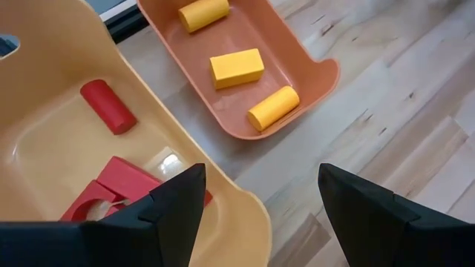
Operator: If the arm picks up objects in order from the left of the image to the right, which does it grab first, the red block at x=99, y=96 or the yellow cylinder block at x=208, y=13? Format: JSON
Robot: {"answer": "the red block"}
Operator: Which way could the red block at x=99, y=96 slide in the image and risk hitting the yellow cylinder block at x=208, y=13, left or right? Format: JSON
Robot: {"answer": "right"}
